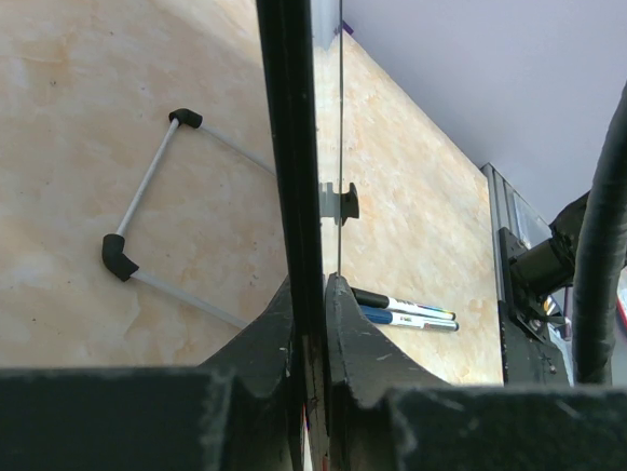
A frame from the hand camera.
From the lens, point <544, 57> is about 75.1 centimeters away.
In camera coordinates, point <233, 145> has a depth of 36.2 centimeters.
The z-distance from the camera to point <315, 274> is 8.5 centimeters.
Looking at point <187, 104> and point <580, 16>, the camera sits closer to point <187, 104>.
